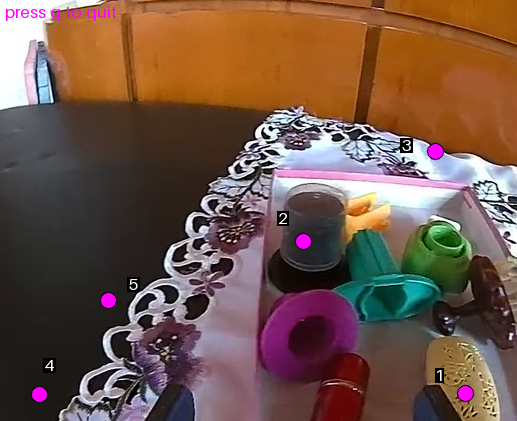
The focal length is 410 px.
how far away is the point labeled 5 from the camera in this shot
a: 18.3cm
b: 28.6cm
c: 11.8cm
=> b
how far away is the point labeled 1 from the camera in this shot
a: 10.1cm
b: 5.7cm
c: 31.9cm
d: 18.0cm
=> d
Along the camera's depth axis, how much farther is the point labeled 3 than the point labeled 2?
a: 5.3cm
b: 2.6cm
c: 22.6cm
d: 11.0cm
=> c
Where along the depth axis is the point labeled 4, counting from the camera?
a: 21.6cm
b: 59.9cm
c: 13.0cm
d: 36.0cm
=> a
